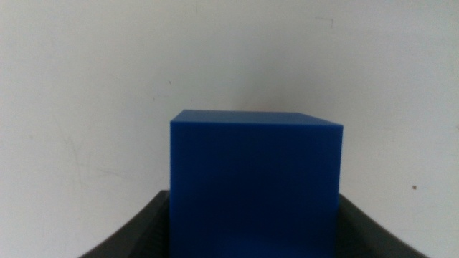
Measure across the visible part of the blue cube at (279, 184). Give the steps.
Actual size ≈ 5.4 cm
Edge pixels: (170, 183), (338, 185)
Size in pixels = √((338 − 170)² + (185 − 183)²) = 168 px
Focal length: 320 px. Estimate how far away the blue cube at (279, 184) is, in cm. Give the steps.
Depth = focal length × actual size ÷ size in pixels = 320 × 5.4 ÷ 168 = 10.3 cm
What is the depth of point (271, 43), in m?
0.272
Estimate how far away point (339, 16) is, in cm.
27.1
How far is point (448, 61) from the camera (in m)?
0.267
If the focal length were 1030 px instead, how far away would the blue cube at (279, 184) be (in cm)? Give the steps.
Depth = focal length × actual size ÷ size in pixels = 1030 × 5.4 ÷ 168 = 33.1 cm
